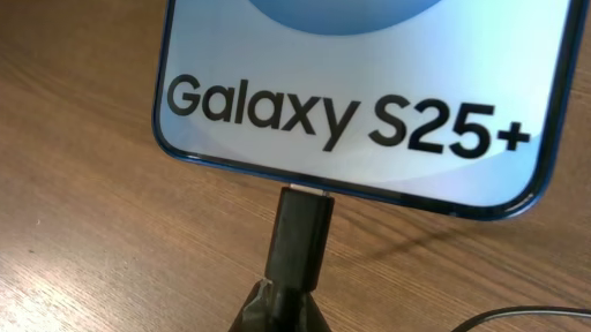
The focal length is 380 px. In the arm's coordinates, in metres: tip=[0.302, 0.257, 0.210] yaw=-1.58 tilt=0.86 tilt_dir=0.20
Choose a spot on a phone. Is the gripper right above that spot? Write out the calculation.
Phone: at (359, 60)
Where the gripper would land: (353, 317)
Offset right in the picture ≈ 0.025 m
Offset up in the picture ≈ 0.037 m
Picture right, in the arm's axes = (cos(yaw), sin(yaw)) = (cos(-1.58), sin(-1.58)) = (-0.009, -1.000)
Picture up, in the arm's axes = (-sin(yaw), cos(yaw)) = (1.000, -0.009)
Move = offset right * picture right + offset up * picture up = 0.025 * (-0.009, -1.000) + 0.037 * (1.000, -0.009) = (0.037, -0.025) m
Goal = tip + move = (0.302, 0.257) + (0.037, -0.025) = (0.339, 0.232) m
Length of the move = sqrt(0.037^2 + (-0.025)^2) = 0.045 m
Lined up (within 0.02 m)? 0.045 >= 0.02, so no
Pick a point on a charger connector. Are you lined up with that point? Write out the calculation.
Charger connector: at (301, 233)
Where the gripper would land: (353, 317)
Offset right in the picture ≈ 0.009 m (as if seen from straight overhead; perspective puts the point's pixel left of the landing spot)
Offset up in the picture ≈ 0.013 m
Picture right, in the arm's axes = (cos(yaw), sin(yaw)) = (cos(-1.58), sin(-1.58)) = (-0.009, -1.000)
Picture up, in the arm's axes = (-sin(yaw), cos(yaw)) = (1.000, -0.009)
Move = offset right * picture right + offset up * picture up = 0.009 * (-0.009, -1.000) + 0.013 * (1.000, -0.009) = (0.013, -0.009) m
Goal = tip + move = (0.302, 0.257) + (0.013, -0.009) = (0.315, 0.248) m
Length of the move = sqrt(0.013^2 + (-0.009)^2) = 0.016 m
Lined up (within 0.02 m)? 0.016 < 0.02, so yes
